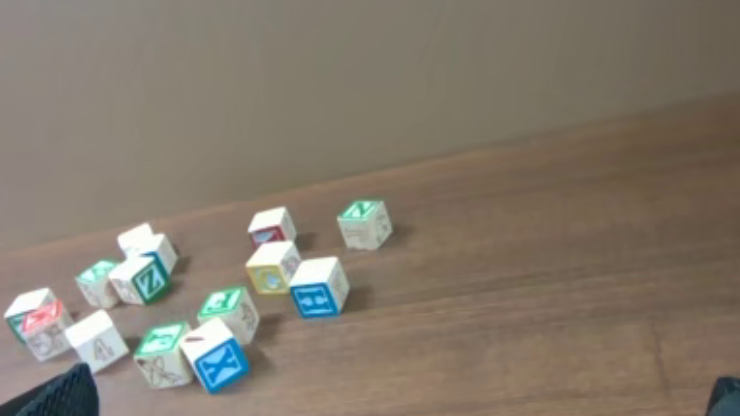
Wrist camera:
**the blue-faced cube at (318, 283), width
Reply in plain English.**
3.9 centimeters or so.

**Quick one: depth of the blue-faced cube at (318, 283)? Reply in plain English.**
Approximately 43.8 centimeters.

